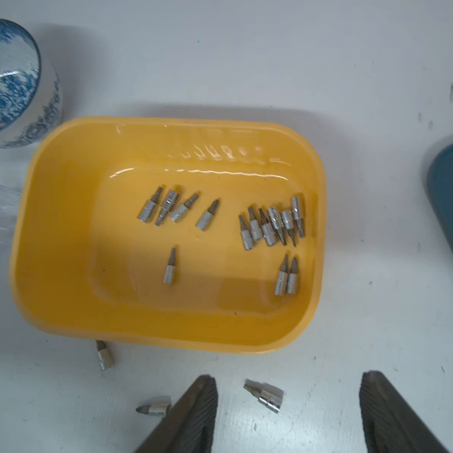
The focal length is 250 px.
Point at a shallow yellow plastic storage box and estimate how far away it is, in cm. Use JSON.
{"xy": [88, 255], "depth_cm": 26.1}
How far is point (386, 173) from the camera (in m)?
0.261
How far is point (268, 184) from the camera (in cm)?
26.3
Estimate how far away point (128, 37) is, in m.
0.299
